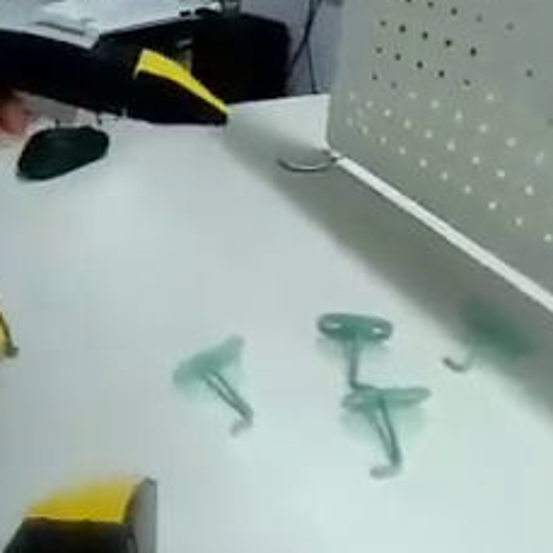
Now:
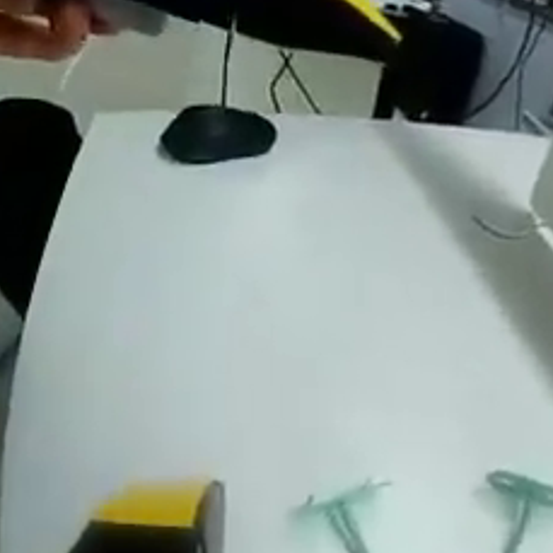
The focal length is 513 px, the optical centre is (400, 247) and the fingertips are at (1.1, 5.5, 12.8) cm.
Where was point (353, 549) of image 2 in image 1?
[231, 400]
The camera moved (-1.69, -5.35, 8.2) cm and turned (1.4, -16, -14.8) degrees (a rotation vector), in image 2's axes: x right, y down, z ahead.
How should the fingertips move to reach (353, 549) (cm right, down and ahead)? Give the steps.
Same point in image 1: (231, 400)
Lens distortion: too large to triangulate
Estimated depth ≈ 18.2 cm
Right of the camera ≈ -1.9 cm
Down from the camera ≈ 12.3 cm
From the fingertips = (right, down, depth) - fingertips = (-1.9, 12.3, 18.2) - (1.1, 5.5, 12.8) = (-3.0, 6.8, 5.4) cm
Would the fingertips close on that exact spot? no
